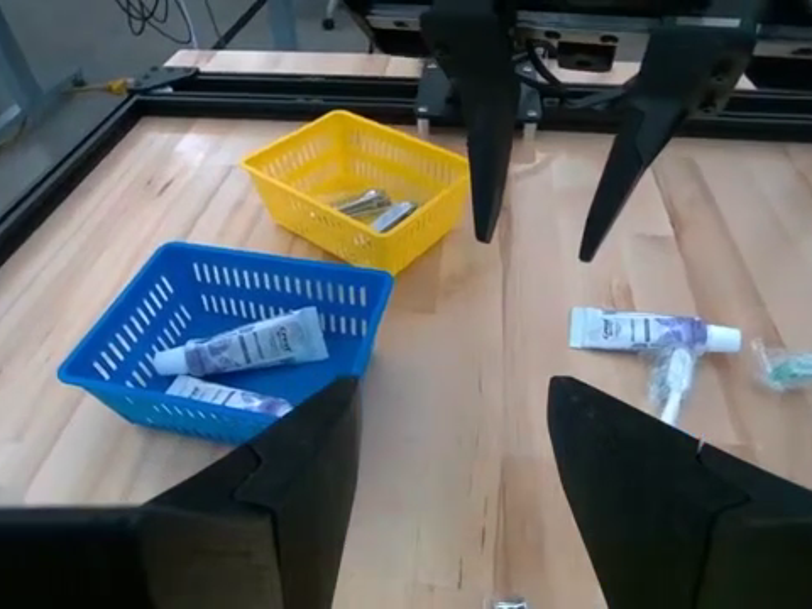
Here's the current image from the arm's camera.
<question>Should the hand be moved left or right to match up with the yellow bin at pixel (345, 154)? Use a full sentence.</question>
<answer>Relative to the gripper, the yellow bin at pixel (345, 154) is on the left.</answer>
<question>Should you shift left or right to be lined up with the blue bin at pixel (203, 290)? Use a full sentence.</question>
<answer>To bring the tool in line with the blue bin at pixel (203, 290), nudge it left.</answer>
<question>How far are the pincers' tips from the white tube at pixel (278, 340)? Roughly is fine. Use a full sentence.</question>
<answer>The Euclidean distance from the gripper fingertips to the white tube at pixel (278, 340) is 24 centimetres.</answer>
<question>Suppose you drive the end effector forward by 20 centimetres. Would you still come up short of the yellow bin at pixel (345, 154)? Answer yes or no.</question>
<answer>Yes</answer>
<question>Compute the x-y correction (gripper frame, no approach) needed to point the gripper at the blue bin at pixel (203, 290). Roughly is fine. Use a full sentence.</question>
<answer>The in-plane displacement from the gripper axis to the blue bin at pixel (203, 290) amounts to 15 centimetres left and 6 centimetres down.</answer>
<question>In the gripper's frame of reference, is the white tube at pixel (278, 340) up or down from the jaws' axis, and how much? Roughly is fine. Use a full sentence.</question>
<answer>For the arm to point straight at the white tube at pixel (278, 340), its up/down shift in the gripper's frame is 8 centimetres down.</answer>
